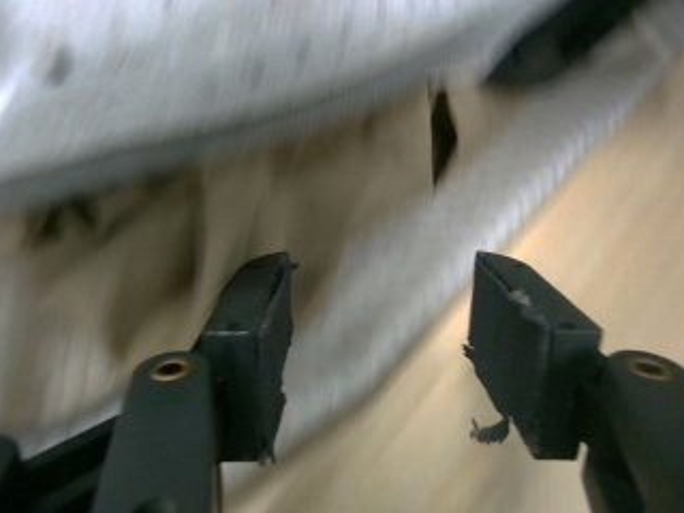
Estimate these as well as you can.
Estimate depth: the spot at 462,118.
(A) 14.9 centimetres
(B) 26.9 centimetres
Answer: (A) 14.9 centimetres
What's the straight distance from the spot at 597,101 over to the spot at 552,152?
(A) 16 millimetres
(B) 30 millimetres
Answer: (B) 30 millimetres
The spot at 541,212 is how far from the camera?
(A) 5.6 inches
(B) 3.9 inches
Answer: (A) 5.6 inches
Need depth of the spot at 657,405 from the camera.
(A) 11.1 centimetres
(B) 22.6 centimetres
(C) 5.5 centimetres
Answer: (C) 5.5 centimetres
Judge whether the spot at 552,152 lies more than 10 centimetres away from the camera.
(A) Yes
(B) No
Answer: (A) Yes
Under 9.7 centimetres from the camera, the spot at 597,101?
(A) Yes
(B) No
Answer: (B) No
